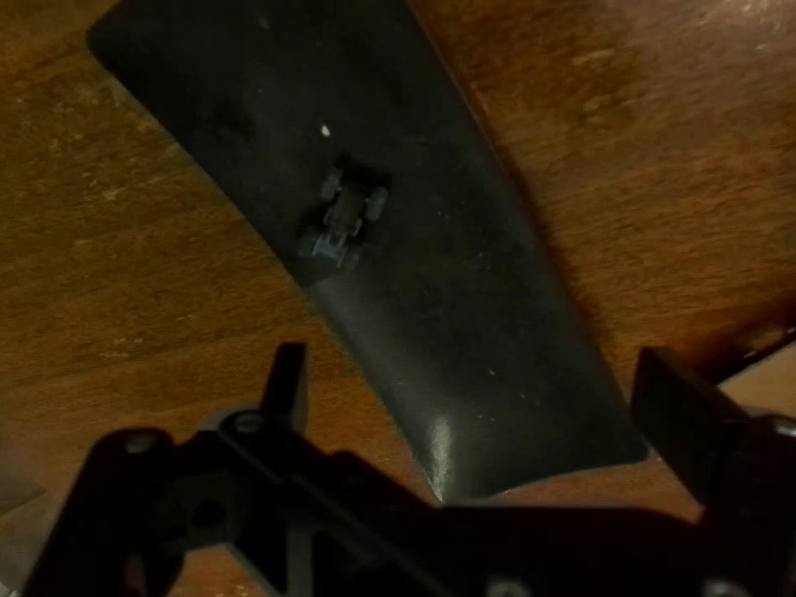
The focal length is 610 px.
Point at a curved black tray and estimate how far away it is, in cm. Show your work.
Position in the image: (466, 314)
Edge pixels: (303, 291), (491, 145)
Span in the image = sqrt((491 - 303)**2 + (291 - 145)**2) = 238 px
Real span ~ 10.1 cm
Depth = focal length * real span / span in the image = 610 * 10.1 / 238 = 25.9 cm
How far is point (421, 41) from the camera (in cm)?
20.2
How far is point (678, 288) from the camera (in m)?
0.25
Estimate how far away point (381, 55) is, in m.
0.21
